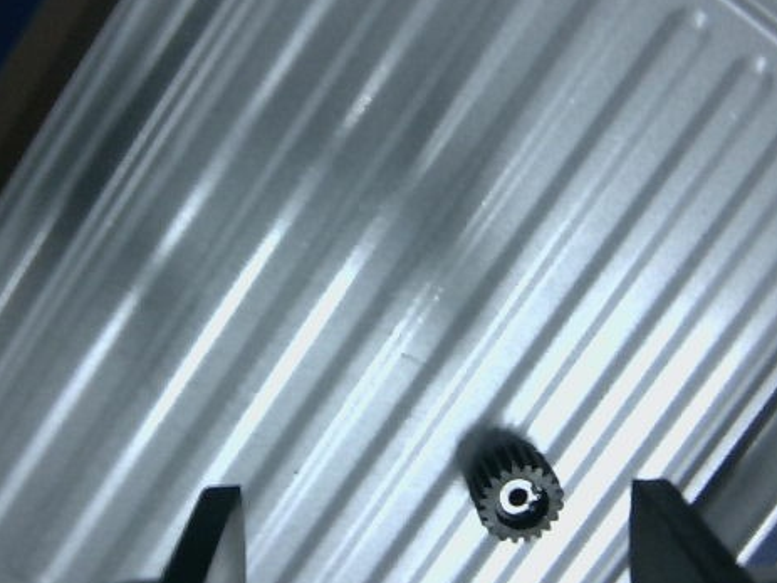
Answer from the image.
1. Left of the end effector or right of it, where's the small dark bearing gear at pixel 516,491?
Right!
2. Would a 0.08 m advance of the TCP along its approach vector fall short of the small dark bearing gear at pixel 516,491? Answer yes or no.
No
